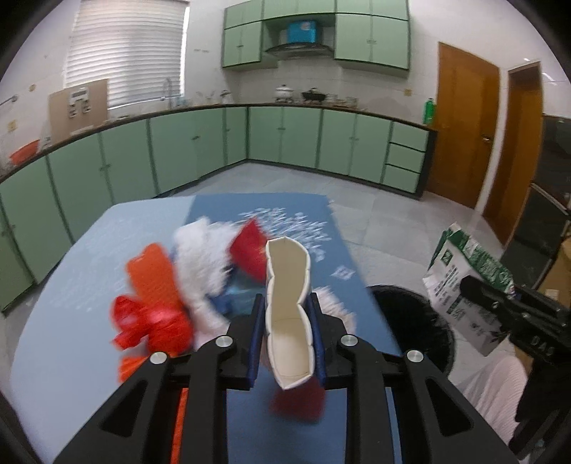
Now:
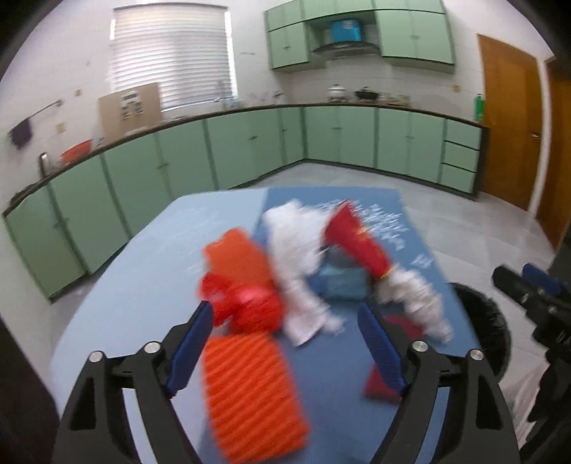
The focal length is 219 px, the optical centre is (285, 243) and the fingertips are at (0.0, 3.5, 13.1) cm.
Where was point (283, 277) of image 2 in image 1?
[189, 297]
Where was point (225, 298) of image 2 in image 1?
[138, 319]
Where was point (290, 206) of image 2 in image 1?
[199, 224]
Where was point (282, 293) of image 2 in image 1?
[191, 312]
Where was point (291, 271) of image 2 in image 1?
[197, 291]
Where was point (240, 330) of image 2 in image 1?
[152, 350]
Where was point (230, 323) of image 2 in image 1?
[146, 342]
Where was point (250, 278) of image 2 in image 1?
[163, 297]
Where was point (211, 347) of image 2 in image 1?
[128, 366]
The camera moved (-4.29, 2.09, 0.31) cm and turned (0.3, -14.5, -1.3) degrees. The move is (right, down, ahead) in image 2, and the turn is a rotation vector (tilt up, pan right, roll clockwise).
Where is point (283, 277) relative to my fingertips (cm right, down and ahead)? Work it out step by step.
Same point in image 1: (189, 297)
Lens distortion: too large to triangulate
Depth by eye ≈ 21.7 cm
Right of the camera = (x - centre x) × depth / focal length = (283 - 285) × 21.7 / 219 = -0.2 cm
Down from the camera = (y - centre y) × depth / focal length = (277 - 243) × 21.7 / 219 = 3.4 cm
From the fingertips = (right, down, depth) - fingertips = (-0.2, 3.4, 21.7) - (0.0, 3.5, 13.1) = (-0.2, -0.1, 8.6) cm
Between the fingers? no
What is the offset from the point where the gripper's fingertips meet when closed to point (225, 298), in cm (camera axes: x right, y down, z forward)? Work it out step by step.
Same point in image 1: (138, 319)
Lens distortion: too large to triangulate
Depth by eye ≈ 19.5 cm
Right of the camera ≈ -5.6 cm
Down from the camera ≈ 5.2 cm
From the fingertips = (right, down, depth) - fingertips = (-5.6, 5.2, 19.5) - (0.0, 3.5, 13.1) = (-5.6, 1.7, 6.4) cm
Between the fingers? no
